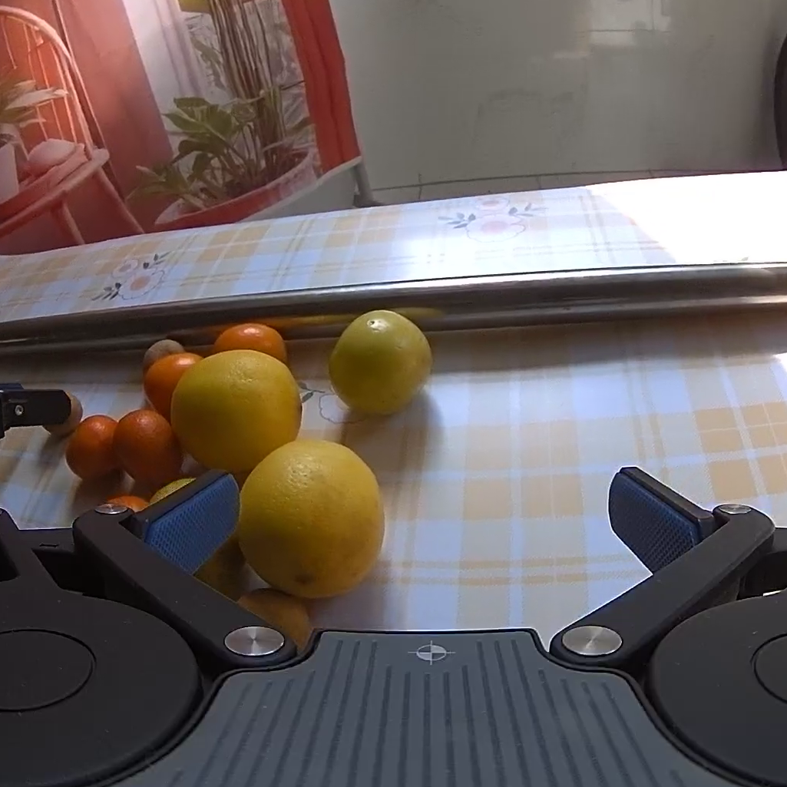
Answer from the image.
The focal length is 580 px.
1. Looking at a transparency of this image from its reverse side, is the orange at (145,444) to the right or left?
right
2. If a cloth is pulled across the picture starting from the right edge, which gets covered first: the green-yellow fruit at (380,361) or the orange at (145,444)?
the green-yellow fruit
